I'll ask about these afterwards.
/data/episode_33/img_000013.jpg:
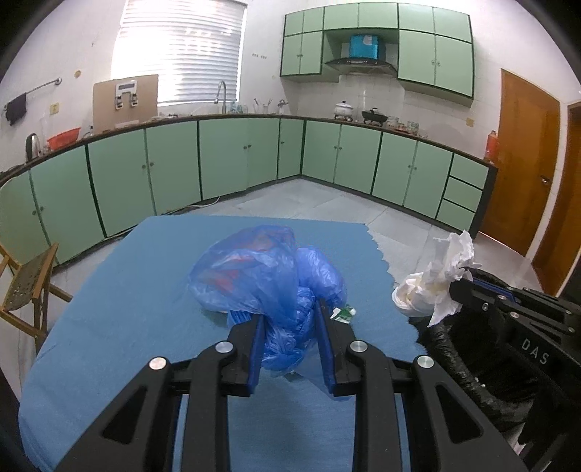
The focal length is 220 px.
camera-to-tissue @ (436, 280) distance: 0.14 m
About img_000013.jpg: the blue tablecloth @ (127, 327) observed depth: 0.23 m
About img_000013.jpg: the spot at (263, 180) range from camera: 2.18 m
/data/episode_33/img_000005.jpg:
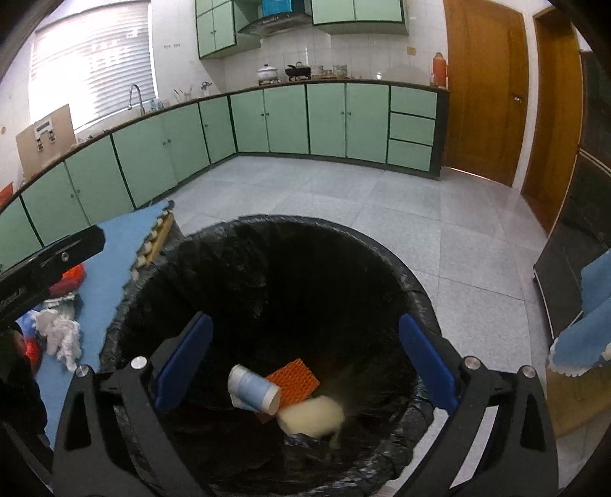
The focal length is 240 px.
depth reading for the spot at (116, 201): 1.34 m
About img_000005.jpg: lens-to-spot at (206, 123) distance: 1.90 m
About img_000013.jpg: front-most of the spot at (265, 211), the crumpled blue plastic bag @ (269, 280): the crumpled blue plastic bag @ (269, 280)
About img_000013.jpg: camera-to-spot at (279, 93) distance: 2.37 m
